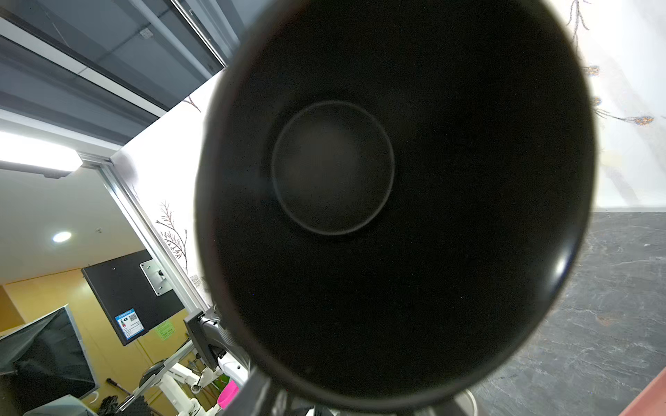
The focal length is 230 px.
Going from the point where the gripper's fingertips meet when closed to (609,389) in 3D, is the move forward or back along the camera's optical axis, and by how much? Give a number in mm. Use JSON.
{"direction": "forward", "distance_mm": 208}

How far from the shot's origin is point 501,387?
1.292 ft

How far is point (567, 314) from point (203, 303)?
86.0 cm

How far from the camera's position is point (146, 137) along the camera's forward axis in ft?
2.36

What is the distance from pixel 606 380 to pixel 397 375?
45.9 cm

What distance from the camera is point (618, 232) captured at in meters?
0.49

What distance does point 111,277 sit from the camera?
0.68 m

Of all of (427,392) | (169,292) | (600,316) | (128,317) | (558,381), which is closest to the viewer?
(427,392)

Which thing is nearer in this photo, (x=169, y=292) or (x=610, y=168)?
(x=610, y=168)

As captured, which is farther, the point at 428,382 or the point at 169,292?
the point at 169,292

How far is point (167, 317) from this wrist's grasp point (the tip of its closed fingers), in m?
0.89

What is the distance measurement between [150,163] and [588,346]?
107.3 cm

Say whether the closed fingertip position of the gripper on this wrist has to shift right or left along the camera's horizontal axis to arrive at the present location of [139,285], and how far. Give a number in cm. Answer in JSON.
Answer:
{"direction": "left", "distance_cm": 62.0}

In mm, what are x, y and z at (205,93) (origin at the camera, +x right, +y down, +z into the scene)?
(-424, -310, 725)

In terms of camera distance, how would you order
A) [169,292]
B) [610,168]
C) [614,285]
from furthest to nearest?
[169,292]
[610,168]
[614,285]

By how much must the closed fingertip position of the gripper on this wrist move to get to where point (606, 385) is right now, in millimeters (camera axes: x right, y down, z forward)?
(349, 179, 214)

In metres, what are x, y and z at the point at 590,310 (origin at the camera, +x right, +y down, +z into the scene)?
(0.422, 0.177, 0.399)

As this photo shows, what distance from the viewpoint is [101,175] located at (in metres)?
0.69

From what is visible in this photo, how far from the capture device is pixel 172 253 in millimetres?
706

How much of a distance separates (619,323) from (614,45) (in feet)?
1.48

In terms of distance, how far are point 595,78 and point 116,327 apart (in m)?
1.25

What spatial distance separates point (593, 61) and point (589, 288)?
1.353 feet

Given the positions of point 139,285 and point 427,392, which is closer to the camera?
point 427,392

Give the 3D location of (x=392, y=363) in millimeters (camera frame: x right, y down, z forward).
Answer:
(14, 41, 63)

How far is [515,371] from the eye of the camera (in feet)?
1.31

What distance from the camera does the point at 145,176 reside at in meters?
0.71

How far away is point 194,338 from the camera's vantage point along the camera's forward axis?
0.41m
